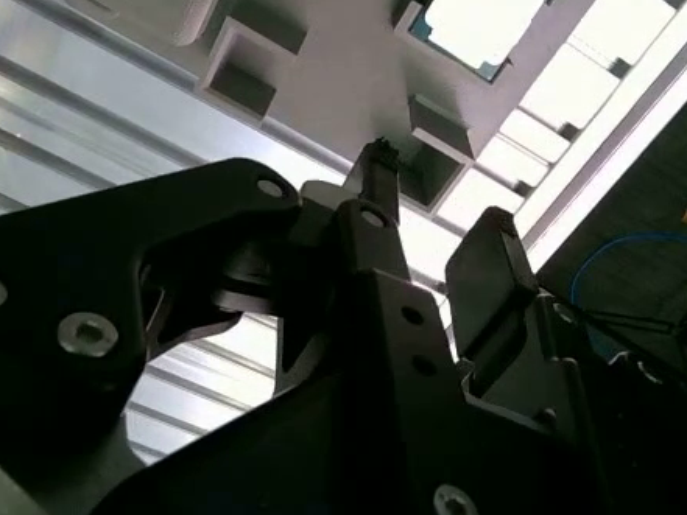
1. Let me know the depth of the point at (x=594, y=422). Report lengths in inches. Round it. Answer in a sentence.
The camera sees the point at (x=594, y=422) at a depth of 4 inches.
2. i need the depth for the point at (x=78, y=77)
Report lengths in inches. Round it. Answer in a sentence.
The distance from the camera to the point at (x=78, y=77) is 12 inches.
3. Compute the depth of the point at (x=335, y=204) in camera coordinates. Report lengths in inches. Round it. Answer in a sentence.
Seen from the camera, the point at (x=335, y=204) lies at a depth of 5 inches.
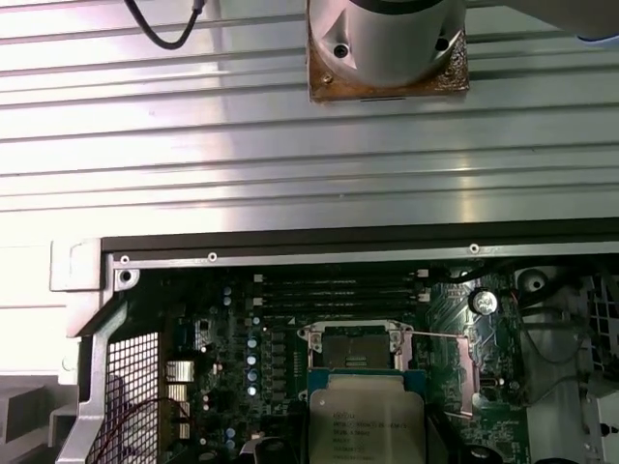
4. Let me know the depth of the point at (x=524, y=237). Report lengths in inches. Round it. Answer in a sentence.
The camera sees the point at (x=524, y=237) at a depth of 8 inches.
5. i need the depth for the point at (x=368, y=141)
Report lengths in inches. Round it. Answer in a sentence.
The distance from the camera to the point at (x=368, y=141) is 15 inches.
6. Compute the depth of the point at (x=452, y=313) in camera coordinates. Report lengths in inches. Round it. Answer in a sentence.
Seen from the camera, the point at (x=452, y=313) lies at a depth of 13 inches.
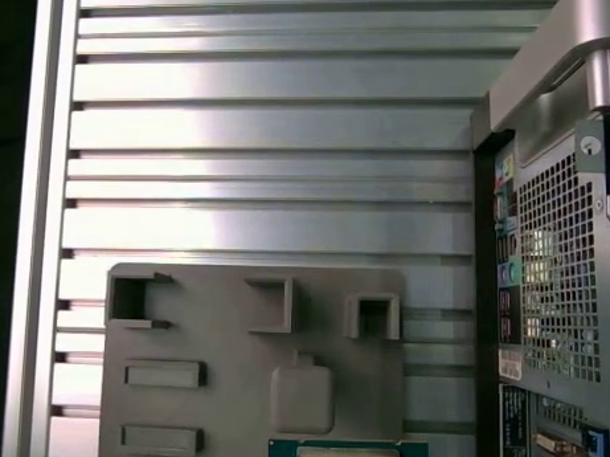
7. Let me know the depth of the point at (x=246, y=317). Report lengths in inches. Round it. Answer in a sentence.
The camera sees the point at (x=246, y=317) at a depth of 15 inches.
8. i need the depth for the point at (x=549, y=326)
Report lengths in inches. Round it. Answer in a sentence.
The distance from the camera to the point at (x=549, y=326) is 11 inches.
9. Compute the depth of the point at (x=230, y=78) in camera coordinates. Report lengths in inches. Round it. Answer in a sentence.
Seen from the camera, the point at (x=230, y=78) lies at a depth of 16 inches.
